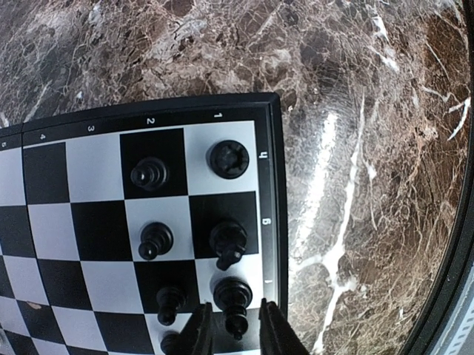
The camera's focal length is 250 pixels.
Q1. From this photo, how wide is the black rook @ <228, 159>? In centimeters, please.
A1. Probably around 1.8 centimeters.

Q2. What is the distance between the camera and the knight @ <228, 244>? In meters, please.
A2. Depth: 0.103 meters.

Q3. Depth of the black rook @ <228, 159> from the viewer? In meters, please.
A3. I'd say 0.110 meters.

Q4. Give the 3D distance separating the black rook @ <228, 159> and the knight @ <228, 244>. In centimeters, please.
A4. My estimate is 3.6 centimeters.

